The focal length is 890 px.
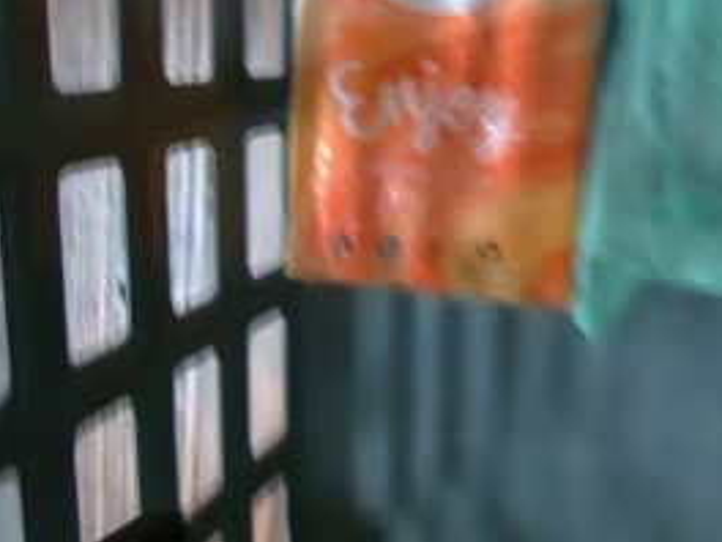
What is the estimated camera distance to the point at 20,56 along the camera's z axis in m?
0.110

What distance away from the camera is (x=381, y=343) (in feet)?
0.629

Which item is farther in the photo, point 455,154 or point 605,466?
point 605,466

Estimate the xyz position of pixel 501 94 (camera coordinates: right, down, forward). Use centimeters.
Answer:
(2.4, -2.9, 14.6)

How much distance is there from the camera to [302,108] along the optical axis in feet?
0.503

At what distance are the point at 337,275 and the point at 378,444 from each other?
0.054 metres

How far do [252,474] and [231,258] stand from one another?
0.043 m

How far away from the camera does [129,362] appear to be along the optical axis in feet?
0.447

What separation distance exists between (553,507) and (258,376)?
70 mm

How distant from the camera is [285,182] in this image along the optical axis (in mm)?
169

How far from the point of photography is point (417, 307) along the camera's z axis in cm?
18.9

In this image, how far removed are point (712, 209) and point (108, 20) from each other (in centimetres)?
9.7

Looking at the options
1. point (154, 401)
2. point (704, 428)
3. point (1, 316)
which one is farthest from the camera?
point (704, 428)

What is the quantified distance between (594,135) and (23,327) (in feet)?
0.293

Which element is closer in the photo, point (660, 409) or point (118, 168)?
point (118, 168)

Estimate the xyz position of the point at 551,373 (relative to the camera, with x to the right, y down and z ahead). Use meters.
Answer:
(0.040, 0.022, 0.183)

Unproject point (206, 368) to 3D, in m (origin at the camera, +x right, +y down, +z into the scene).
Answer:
(-0.025, 0.016, 0.156)

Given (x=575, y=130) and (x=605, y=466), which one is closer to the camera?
(x=575, y=130)

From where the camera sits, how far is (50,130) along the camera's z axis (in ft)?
0.380

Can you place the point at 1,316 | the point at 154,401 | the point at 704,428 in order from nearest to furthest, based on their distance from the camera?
1. the point at 1,316
2. the point at 154,401
3. the point at 704,428

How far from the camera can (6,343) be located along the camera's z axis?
114mm

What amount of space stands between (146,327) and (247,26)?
0.172 feet

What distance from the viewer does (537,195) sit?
0.148 metres
